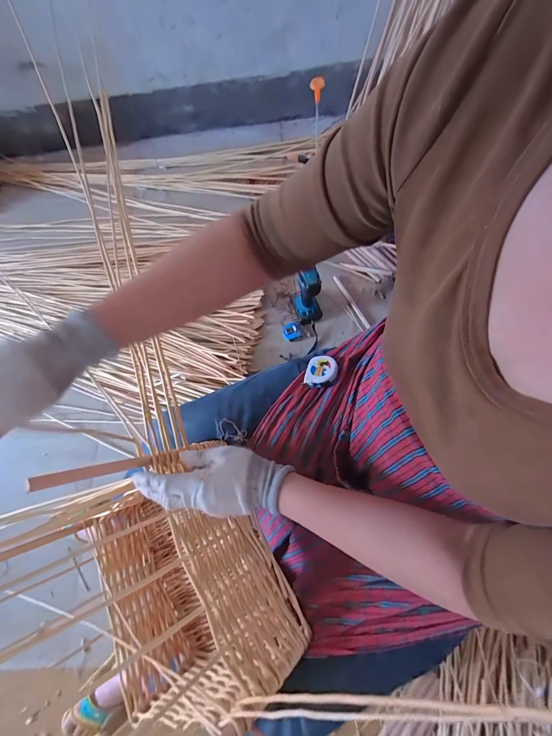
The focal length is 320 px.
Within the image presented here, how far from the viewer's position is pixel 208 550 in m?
0.420

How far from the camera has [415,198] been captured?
239 mm

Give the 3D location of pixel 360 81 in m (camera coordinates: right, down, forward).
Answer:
(0.275, -0.929, 1.051)

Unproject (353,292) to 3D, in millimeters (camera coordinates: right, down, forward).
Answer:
(248, -241, 1032)

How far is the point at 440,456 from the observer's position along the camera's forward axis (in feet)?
0.852

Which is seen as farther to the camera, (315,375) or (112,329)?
(315,375)

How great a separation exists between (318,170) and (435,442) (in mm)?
249

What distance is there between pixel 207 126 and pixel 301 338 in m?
1.031

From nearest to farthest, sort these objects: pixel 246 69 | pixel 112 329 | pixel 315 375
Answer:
pixel 112 329
pixel 315 375
pixel 246 69

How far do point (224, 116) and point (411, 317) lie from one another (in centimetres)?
145.0

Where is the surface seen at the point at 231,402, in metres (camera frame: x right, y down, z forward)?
(-0.073, 0.057, 0.541)

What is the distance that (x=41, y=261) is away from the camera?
1.105 metres

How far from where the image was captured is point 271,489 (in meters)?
0.376

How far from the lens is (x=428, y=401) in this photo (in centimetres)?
26.9

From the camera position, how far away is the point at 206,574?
403mm

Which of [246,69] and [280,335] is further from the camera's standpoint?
[246,69]

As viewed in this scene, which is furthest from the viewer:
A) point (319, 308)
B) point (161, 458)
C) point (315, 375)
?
point (319, 308)

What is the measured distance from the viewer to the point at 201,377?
0.900 metres

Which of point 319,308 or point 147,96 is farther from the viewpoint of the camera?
point 147,96

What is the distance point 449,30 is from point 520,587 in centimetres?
39.1

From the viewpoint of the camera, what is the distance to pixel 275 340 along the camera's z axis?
100.1 centimetres

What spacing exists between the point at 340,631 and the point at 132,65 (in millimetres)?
1630

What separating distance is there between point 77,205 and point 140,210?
249 millimetres
